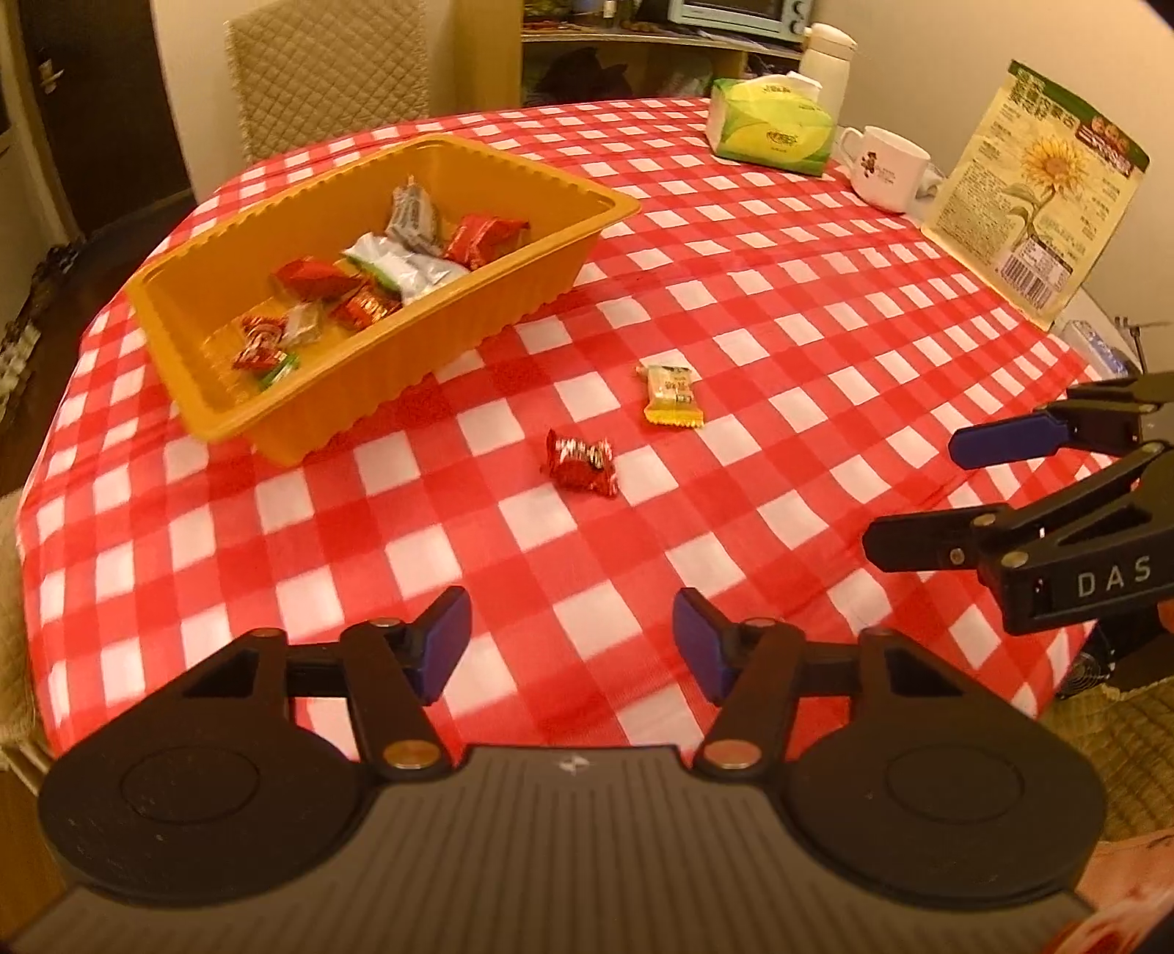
Prompt: Give the position of the red candy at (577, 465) in the camera frame (x right, y down, z forward), in mm.
Response: 1, 0, 249

Prompt: where is the green tissue pack relative to the camera? answer as x, y, z in mm, using x right, y down, z forward.
Response: 203, -377, 491

Prompt: Output the position of the yellow snack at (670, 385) relative to the camera: x, y, z in mm, axes x right, y down, z forward.
Response: 51, -42, 288

